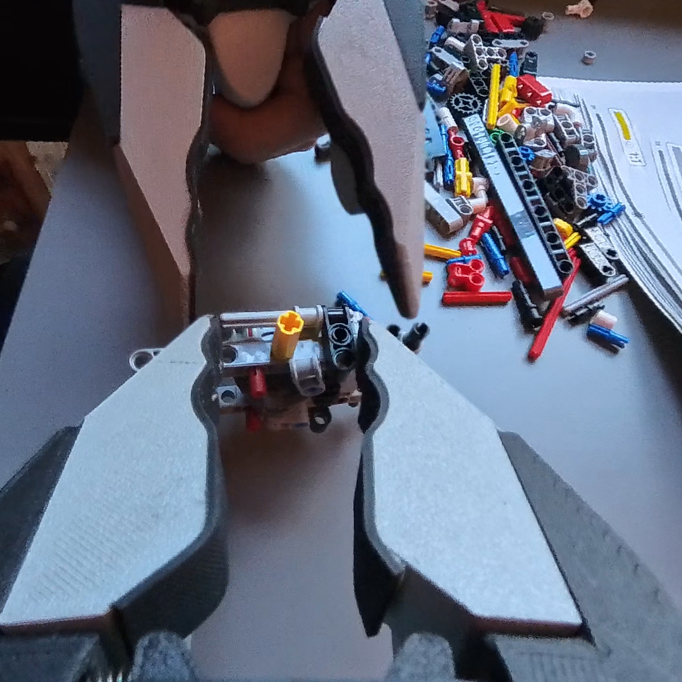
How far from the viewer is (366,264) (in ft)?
0.804

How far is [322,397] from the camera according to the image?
155 mm

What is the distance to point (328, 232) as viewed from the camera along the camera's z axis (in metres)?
0.252

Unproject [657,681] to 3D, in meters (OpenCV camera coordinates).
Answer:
(0.035, 0.039, 0.059)

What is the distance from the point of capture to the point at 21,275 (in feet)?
1.141

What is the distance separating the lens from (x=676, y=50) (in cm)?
37.0

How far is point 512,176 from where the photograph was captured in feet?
0.884

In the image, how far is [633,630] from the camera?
6.4cm

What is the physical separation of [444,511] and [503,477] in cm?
1.4

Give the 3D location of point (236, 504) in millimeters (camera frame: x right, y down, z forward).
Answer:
(-39, 60, 178)

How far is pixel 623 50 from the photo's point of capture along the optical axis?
364 mm

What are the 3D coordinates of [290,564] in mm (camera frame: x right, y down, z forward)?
(-19, 78, 170)

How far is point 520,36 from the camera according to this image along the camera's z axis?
1.140ft
